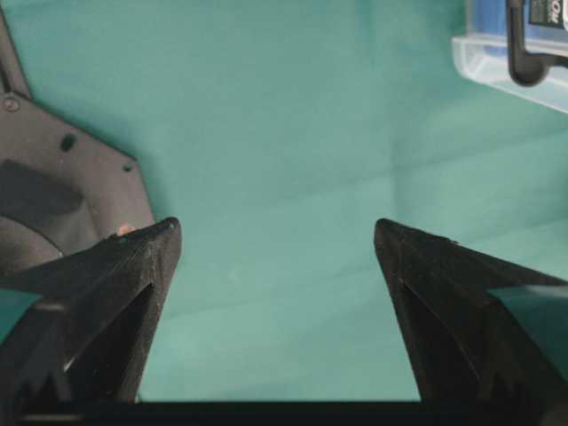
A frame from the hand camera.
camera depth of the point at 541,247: 0.49 meters
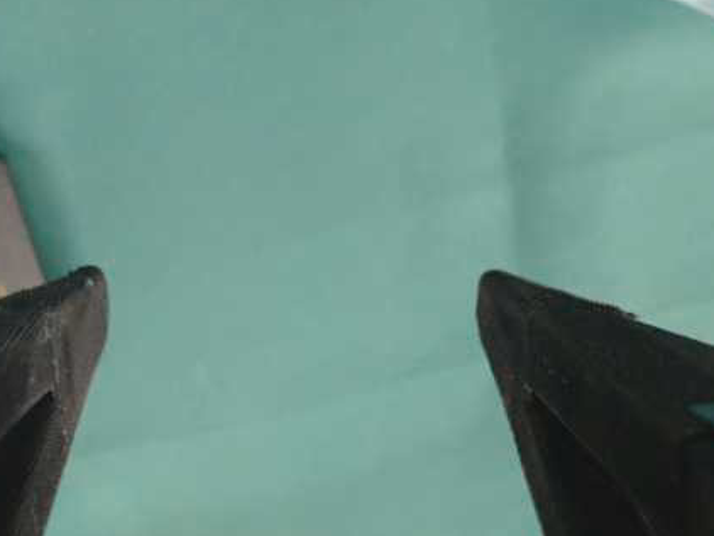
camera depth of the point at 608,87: 0.42 meters
